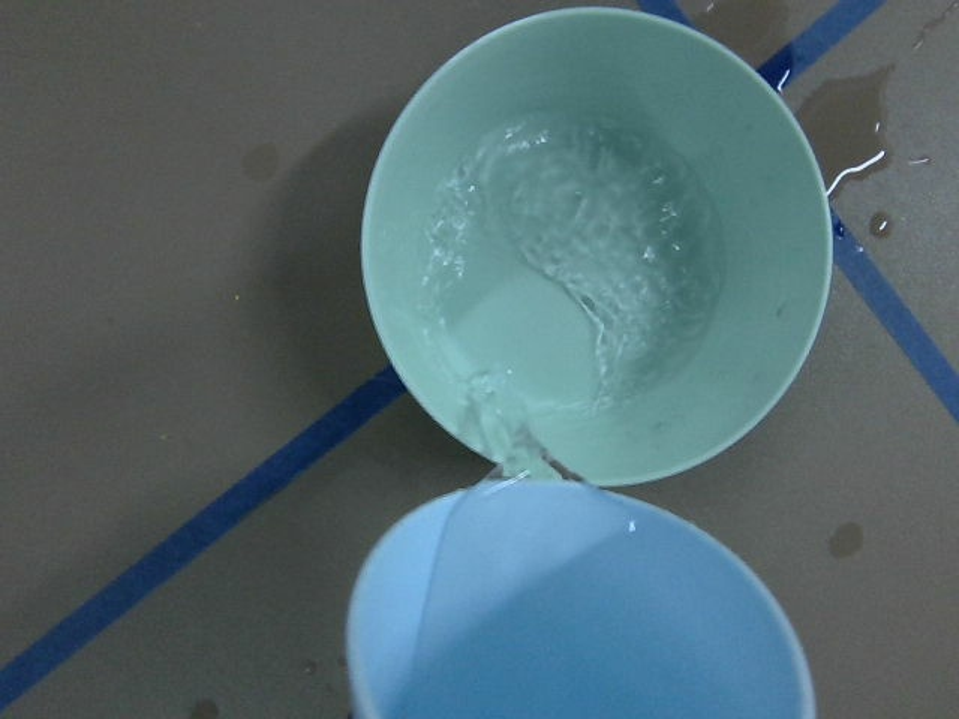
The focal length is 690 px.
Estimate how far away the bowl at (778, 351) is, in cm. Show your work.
True span ≈ 12.0 cm
Edges: (361, 247), (830, 247)
Apparent span = 830 - 361 = 469 px
Distance from the camera = focal length * true span / apparent span = 690 * 12.0 / 469 = 17.7 cm
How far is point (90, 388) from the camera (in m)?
0.21
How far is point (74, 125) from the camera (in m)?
0.21
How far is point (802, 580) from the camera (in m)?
0.22
